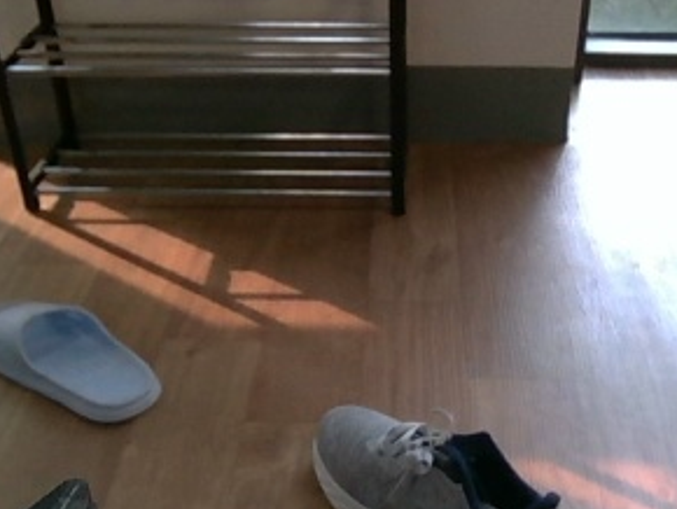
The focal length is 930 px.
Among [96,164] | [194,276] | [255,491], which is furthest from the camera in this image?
[96,164]

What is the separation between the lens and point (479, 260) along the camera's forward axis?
112.4 cm

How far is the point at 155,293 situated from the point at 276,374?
0.215 m

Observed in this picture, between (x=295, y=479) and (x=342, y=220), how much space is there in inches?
18.90

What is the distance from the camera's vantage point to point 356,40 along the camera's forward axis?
1336mm

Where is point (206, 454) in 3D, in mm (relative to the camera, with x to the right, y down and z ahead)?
(-118, 180, 840)

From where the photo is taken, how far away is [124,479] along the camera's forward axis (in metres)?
0.817

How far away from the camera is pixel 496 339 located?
0.981 metres

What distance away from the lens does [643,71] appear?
1700mm

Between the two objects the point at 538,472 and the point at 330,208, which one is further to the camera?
the point at 330,208

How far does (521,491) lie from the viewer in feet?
2.197

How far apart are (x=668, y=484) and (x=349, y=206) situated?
0.604m

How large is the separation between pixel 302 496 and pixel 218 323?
0.279 meters

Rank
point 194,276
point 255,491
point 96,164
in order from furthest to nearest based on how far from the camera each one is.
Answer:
point 96,164 > point 194,276 > point 255,491

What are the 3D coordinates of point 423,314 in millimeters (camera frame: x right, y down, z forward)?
(95, 66, 1024)

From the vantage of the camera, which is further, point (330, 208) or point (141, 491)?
point (330, 208)

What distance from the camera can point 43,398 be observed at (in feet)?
3.012

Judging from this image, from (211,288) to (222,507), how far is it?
348 millimetres

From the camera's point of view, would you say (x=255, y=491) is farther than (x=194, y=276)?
No

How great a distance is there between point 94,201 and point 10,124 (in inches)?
6.66

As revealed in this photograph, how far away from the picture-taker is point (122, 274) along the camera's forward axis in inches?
43.82

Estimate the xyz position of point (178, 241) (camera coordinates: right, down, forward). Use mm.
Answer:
(-197, -15, 1179)

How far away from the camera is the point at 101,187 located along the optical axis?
1.309 m
